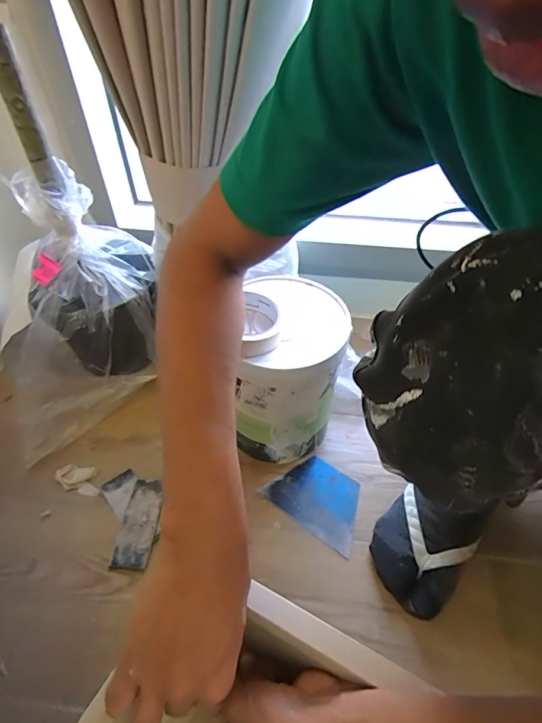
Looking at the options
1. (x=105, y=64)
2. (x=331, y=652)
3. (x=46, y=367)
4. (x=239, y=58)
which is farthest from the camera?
(x=46, y=367)

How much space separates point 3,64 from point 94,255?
22.8 cm

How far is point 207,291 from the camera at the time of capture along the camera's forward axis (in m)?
0.34

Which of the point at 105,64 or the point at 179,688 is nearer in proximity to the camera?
the point at 179,688

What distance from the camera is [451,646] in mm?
454

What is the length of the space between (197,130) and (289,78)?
0.646ft

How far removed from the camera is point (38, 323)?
1.814ft

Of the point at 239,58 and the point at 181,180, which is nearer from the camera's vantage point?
the point at 239,58

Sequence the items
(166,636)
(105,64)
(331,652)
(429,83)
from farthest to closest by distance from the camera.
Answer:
(105,64)
(331,652)
(166,636)
(429,83)

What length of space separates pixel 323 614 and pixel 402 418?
389mm

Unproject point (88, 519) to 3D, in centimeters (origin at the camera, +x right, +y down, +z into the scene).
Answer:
(-24.6, 21.3, 54.4)

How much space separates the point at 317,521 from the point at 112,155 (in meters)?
0.71

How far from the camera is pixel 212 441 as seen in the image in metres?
0.29

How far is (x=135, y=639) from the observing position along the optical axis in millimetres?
260

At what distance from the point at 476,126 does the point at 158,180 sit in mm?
389

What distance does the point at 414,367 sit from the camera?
0.19 m

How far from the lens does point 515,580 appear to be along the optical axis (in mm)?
504

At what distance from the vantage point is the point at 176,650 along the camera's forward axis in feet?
0.85

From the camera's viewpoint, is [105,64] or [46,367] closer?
[105,64]

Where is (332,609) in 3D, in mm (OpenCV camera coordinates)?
(74, 297, 482)

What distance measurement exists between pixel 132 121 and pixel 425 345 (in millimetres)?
451

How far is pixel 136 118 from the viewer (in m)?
0.46

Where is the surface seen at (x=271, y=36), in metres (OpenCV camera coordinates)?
(0.001, -0.306, 0.381)
